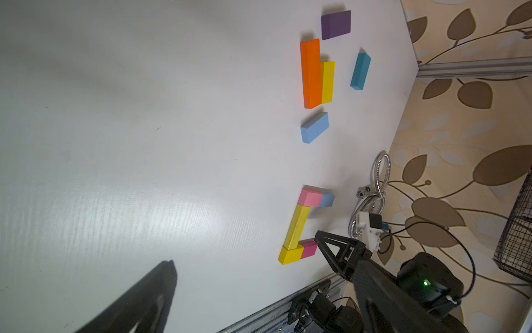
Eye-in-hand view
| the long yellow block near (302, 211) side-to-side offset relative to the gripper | Right 72 mm. |
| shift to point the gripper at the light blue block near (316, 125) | Right 89 mm and up 1 mm. |
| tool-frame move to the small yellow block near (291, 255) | Right 52 mm, down 240 mm and forward 201 mm. |
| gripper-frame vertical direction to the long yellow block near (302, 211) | Down. |
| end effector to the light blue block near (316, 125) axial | 254 mm. |
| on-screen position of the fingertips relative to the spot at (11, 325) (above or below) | Above. |
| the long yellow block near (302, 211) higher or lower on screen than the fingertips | Higher. |
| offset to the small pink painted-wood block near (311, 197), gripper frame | Right 91 mm, down 132 mm and forward 243 mm. |
